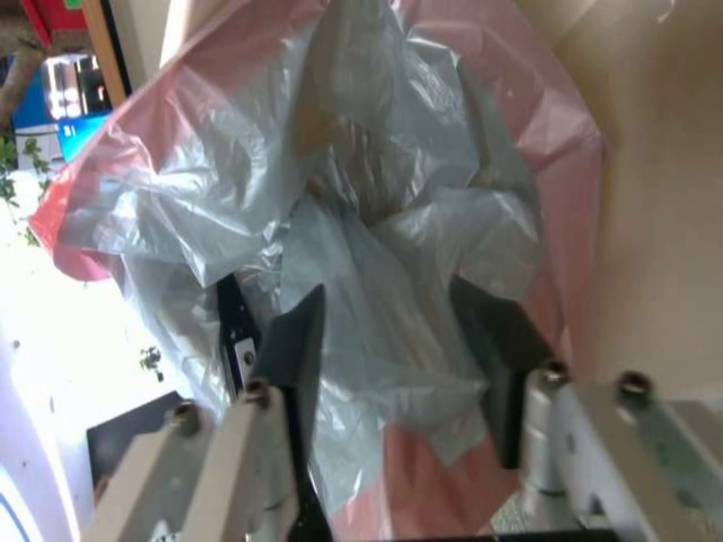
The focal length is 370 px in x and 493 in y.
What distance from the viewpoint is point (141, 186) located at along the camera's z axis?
0.442 ft

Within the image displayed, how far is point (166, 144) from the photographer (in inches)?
5.12

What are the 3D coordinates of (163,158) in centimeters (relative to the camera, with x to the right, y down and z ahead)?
(-7.1, -3.1, 13.1)

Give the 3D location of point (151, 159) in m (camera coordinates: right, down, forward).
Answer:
(-0.075, -0.030, 0.131)

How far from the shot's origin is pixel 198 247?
0.138 m

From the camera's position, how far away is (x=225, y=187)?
13.4cm

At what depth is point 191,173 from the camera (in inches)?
5.19

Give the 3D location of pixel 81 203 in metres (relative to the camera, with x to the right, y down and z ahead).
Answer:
(-0.108, -0.020, 0.140)

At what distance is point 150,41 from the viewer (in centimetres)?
33.6

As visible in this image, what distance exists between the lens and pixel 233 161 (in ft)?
0.440

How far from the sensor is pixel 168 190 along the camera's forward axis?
13.3cm

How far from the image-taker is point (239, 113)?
13.3 cm
